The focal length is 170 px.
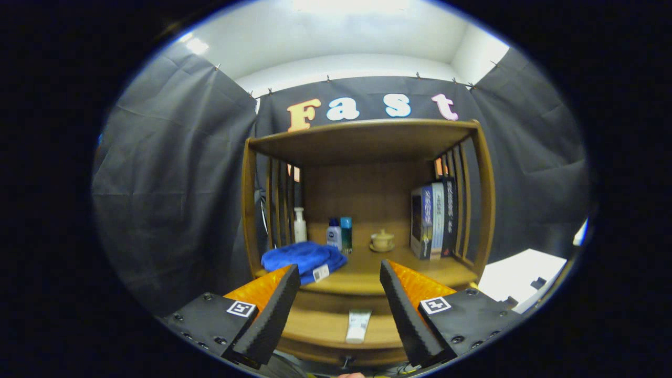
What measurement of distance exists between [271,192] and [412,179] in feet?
1.748

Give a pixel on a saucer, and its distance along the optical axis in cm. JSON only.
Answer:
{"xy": [382, 240], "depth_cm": 57.2}

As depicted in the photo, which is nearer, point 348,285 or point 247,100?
point 348,285

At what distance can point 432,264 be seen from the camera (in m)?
0.409

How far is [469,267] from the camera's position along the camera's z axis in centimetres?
31.2

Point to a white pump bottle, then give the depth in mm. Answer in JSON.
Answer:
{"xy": [300, 224], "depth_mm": 618}

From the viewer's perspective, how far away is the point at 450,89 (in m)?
1.069

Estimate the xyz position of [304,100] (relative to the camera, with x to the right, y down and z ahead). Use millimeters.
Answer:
(-335, -1031, 1354)

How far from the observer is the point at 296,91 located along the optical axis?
4.530ft

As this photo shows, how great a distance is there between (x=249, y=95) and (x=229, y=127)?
0.591m

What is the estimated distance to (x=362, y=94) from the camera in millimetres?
1258

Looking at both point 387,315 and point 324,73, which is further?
point 324,73

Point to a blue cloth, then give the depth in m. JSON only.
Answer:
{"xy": [302, 257], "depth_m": 0.397}

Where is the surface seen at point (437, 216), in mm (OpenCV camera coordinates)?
(283, 70, 446)

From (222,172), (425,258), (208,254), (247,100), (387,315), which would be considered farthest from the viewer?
(247,100)

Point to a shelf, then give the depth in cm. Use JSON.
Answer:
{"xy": [362, 139], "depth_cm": 41.0}

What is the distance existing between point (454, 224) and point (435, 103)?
4.365 ft

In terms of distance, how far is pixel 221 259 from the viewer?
817 millimetres

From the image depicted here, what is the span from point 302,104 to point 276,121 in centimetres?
29.5

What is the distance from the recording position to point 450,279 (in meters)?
0.295

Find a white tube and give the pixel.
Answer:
[358,325]

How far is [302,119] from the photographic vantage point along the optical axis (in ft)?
4.373

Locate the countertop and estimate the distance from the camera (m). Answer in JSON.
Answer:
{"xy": [371, 272], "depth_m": 0.423}
